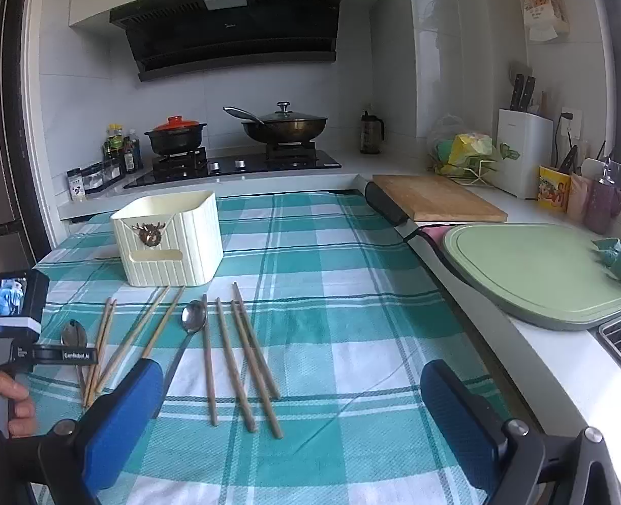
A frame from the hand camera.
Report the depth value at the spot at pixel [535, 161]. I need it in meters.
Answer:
Maybe 0.683 meters.
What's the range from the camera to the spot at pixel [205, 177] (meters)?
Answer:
It's roughly 0.953 meters from the lens.
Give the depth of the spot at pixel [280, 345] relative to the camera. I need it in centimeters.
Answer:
It's roughly 35.3 centimeters from the lens.
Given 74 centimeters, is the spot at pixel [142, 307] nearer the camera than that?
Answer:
Yes
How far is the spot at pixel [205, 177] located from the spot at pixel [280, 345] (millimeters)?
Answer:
They're about 760 millimeters apart.
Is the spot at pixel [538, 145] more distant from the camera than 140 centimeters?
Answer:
No
